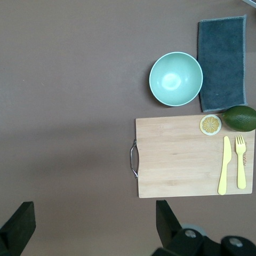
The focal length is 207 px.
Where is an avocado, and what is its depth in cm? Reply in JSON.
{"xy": [242, 118], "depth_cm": 50.7}
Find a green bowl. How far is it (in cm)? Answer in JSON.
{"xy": [176, 79], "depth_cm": 55.3}
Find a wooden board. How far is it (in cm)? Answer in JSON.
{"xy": [193, 155], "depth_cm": 58.5}
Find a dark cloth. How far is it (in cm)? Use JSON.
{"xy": [222, 63], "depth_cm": 54.8}
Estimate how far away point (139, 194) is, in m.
0.610
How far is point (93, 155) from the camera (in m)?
0.603
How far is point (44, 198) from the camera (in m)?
0.631
